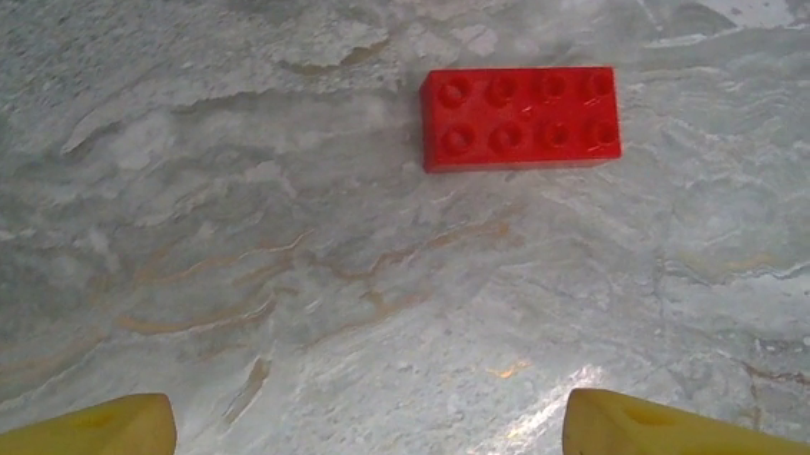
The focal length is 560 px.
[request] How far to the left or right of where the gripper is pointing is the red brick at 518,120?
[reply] 0.050 meters to the right
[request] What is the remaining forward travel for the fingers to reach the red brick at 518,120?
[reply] 0.113 meters
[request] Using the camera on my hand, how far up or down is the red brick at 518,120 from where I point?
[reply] 0.019 meters up
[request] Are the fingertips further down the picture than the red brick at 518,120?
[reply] yes
